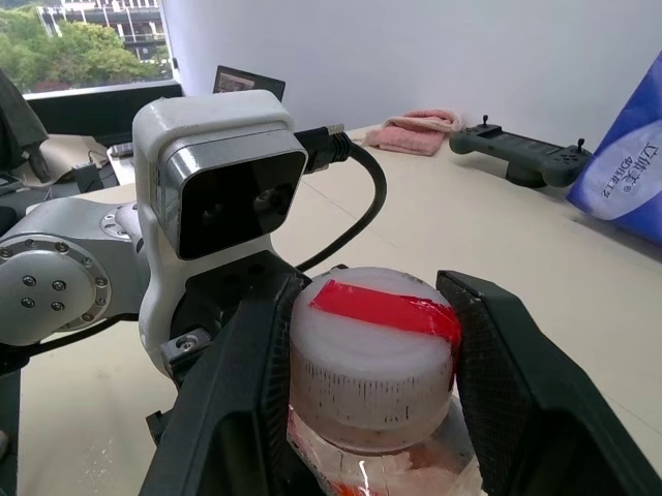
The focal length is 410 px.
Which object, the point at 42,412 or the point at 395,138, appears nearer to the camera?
the point at 42,412

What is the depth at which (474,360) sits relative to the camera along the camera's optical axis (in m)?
0.075

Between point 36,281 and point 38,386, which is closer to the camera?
point 36,281

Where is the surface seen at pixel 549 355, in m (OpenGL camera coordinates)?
(0.035, -0.017, -0.064)

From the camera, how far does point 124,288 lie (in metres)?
0.212

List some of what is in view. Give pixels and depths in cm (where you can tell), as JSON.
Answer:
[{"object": "red band", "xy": [386, 308]}, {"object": "white cap", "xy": [370, 357], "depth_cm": 7.6}]

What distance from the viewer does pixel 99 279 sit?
208 millimetres

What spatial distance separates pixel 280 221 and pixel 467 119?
2.665 feet

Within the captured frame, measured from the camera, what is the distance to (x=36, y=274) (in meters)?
0.194

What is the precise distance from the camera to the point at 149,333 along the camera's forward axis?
0.157 metres

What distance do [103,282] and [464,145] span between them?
2.118ft

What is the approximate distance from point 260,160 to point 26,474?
0.308 m

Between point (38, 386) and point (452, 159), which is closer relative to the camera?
point (38, 386)

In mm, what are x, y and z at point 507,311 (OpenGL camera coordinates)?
(32, -12, -73)

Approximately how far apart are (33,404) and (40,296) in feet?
0.617

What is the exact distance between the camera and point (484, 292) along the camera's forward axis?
0.079 m

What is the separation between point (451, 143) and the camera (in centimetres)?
73.0

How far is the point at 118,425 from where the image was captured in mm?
308
